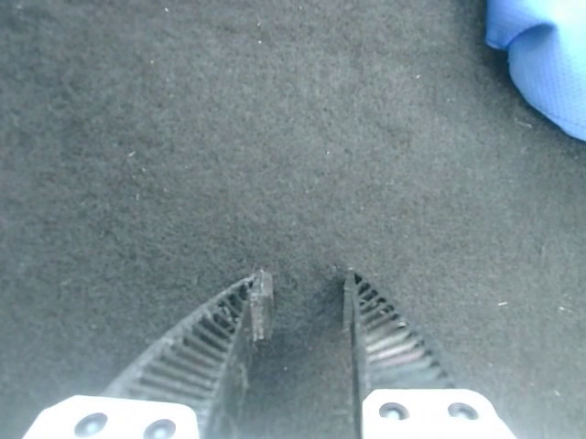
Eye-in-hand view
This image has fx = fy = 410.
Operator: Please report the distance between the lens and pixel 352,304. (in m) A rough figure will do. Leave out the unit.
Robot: 0.12
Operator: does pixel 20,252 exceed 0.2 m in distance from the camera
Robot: no
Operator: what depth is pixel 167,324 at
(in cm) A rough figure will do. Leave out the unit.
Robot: 13
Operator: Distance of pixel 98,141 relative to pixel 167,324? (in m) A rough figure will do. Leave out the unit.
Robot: 0.06
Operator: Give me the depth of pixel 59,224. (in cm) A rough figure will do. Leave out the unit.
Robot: 13
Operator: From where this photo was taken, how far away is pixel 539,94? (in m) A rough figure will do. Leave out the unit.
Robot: 0.13
